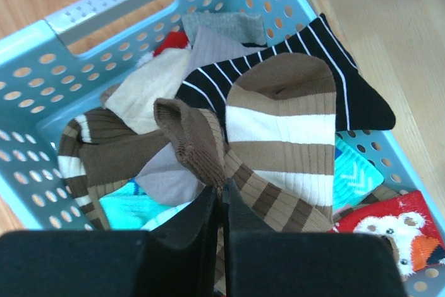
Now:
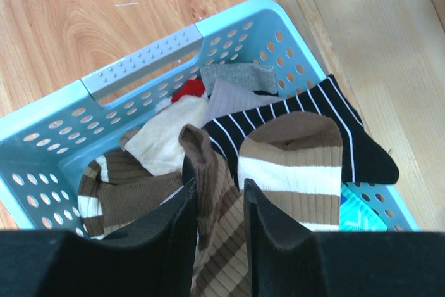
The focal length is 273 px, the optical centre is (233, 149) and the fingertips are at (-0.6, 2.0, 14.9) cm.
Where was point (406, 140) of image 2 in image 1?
[402, 94]
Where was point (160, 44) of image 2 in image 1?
out of view
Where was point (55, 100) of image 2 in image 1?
[18, 42]
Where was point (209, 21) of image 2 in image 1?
out of view
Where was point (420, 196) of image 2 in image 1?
[416, 151]
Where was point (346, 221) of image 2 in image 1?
[341, 174]
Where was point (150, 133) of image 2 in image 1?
[131, 88]
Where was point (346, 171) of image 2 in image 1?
[340, 118]
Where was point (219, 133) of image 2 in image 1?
[204, 83]
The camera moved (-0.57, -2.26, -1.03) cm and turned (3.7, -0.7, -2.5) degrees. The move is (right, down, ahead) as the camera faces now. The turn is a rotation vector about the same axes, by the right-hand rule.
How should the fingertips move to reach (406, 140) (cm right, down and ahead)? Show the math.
In image 1: (402, 94)
Lens distortion: small
With the camera's turn undone = (402, 94) rotated by (-3.7, 0.7, 2.5) degrees = (407, 119)
Disparity in y = 119 - 140 = -21 px
Pixels from centre = 119 - 149 = -30 px
Depth = (focal length * move down - pixels from centre * move ahead) / disparity = (273 * (-2.26) - (-30) * (-1.03)) / (-21) = (-616.98 - 30.9) / (-21) = -647.88 / (-21) = 30.9 cm
Right of the camera: about 19.8 cm
Down from the camera: about -1.0 cm
From the fingertips = (right, down, depth) - fingertips = (19.8, -1.0, 30.9) - (-0.6, 2.0, 14.9) = (20.4, -3.0, 16.0) cm
Would the fingertips close on that exact spot? no
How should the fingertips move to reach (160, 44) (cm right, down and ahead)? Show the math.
In image 1: out of view, so can't triangulate
Depth by eye: about 17.0 cm
Right of the camera = (x - centre x) * depth / focal length = (160 - 233) * 17.0 / 273 = -4.5 cm
Down from the camera = (y - centre y) * depth / focal length = (44 - 149) * 17.0 / 273 = -6.5 cm
From the fingertips = (right, down, depth) - fingertips = (-4.5, -6.5, 17.0) - (-0.6, 2.0, 14.9) = (-3.9, -8.5, 2.1) cm
Would the fingertips close on that exact spot? no
